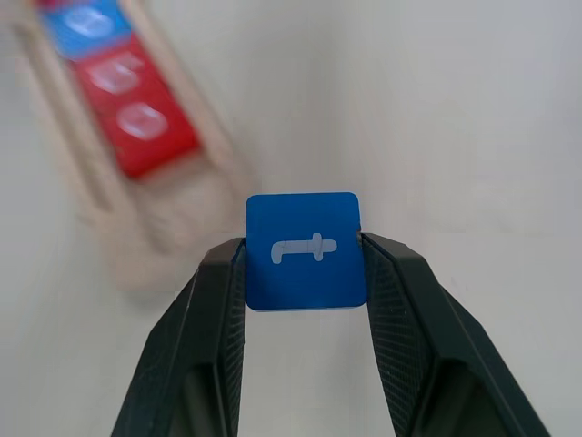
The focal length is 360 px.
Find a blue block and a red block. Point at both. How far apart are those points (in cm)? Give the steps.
Blue block: at (304, 252), depth ≈ 9.7 cm
Red block: at (148, 131), depth ≈ 15.2 cm
Offset in the image plane ≈ 7.8 cm
Depth offset = 15.2 − 9.7 = 5.5 cm
Straight-line distance = √(offset in the image plane² + depth offset²) = √(7.8² + 5.5²) = 9.5 cm
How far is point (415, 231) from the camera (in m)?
0.142
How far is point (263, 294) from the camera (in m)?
0.093
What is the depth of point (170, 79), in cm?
16.2
